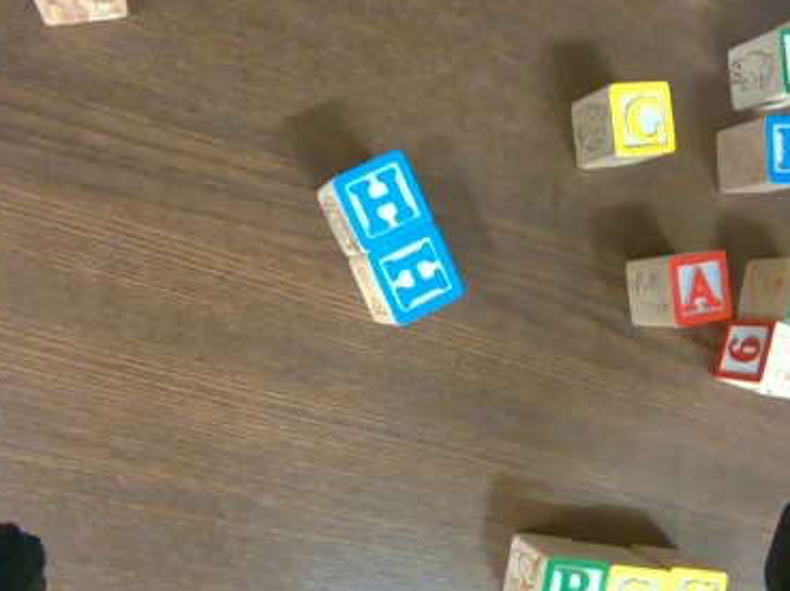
I need the width of the blue double block at [380, 195]. -> about 1.2in
Can u tell how long the blue double block at [380, 195] is -> about 2.4in
Distance of the blue double block at [380, 195] from the lens? -> about 10.2in
